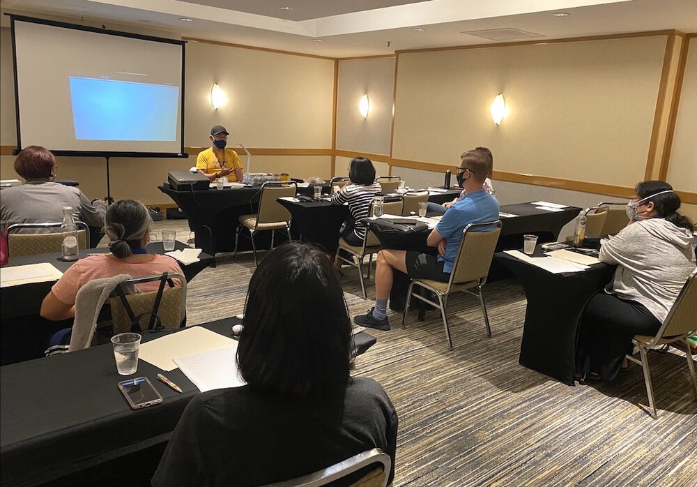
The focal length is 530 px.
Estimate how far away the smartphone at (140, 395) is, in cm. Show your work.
Edges: (118, 384), (162, 401)
Actual span across the view ≈ 12.8 cm
Span in pixels = √((162 - 118)² + (401 - 384)²) = 47 px
Distance from the camera = focal length · actual span / span in pixels = 530 · 12.8 / 47 = 144.3 cm
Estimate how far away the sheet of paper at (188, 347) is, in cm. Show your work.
Edges: (139, 357), (237, 341)
Actual span across the view ≈ 32.6 cm
Span in pixels = √((237 - 139)² + (357 - 341)²) = 99 px
Distance from the camera = focal length · actual span / span in pixels = 530 · 32.6 / 99 = 174.5 cm
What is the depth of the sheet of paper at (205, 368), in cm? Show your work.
Edges: (173, 362), (236, 348)
Actual span across the view ≈ 19.5 cm
Span in pixels = √((236 - 173)² + (362 - 348)²) = 65 px
Distance from the camera = focal length · actual span / span in pixels = 530 · 19.5 / 65 = 159.0 cm
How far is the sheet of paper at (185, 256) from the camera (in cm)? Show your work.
Edges: (164, 254), (198, 256)
Actual span across the view ≈ 18.4 cm
Span in pixels = √((198 - 164)² + (256 - 254)²) = 34 px
Distance from the camera = focal length · actual span / span in pixels = 530 · 18.4 / 34 = 286.8 cm
